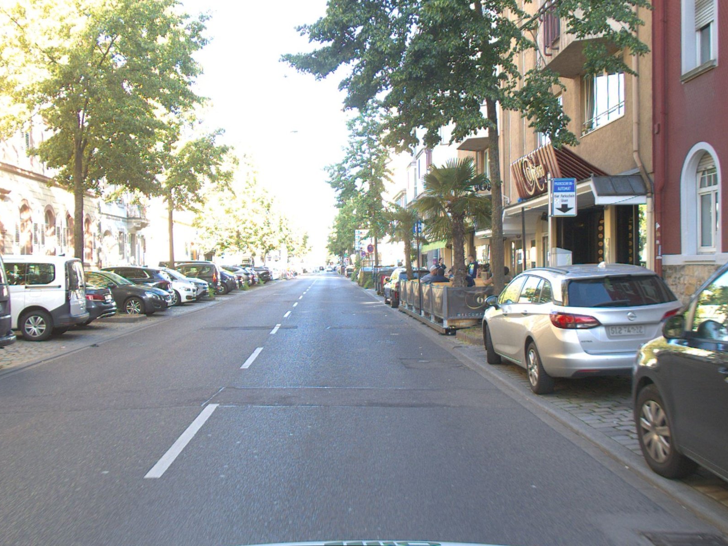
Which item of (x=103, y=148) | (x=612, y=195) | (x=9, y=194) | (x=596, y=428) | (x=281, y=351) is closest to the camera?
(x=596, y=428)

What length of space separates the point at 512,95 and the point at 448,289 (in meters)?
4.67

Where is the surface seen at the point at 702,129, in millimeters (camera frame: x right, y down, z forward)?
(6628, -2670, 14559)

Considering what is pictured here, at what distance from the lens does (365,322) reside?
1955cm

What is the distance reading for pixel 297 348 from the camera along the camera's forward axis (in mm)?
13873

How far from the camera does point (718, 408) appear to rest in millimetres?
4597

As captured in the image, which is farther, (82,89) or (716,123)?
(82,89)

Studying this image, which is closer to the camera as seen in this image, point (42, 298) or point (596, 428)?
point (596, 428)

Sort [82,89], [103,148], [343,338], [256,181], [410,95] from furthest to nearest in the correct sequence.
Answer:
[256,181]
[103,148]
[82,89]
[343,338]
[410,95]

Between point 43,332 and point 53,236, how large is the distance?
61.4 feet

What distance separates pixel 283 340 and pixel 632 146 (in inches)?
375

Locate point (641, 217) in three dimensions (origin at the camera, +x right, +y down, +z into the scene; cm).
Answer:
(667, -128, 1783)

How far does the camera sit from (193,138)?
110 feet

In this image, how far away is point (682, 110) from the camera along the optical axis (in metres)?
15.4

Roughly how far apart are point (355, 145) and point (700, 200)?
1520 inches

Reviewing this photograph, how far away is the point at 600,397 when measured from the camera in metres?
8.53

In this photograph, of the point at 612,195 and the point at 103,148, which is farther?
the point at 103,148

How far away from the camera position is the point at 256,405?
26.3 ft

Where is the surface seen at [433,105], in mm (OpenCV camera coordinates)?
(1606, -3682, 16968)

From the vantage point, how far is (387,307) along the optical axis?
27.5m

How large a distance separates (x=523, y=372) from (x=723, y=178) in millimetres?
6425

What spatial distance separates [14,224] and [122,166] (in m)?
8.20

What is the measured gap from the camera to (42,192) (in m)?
31.5
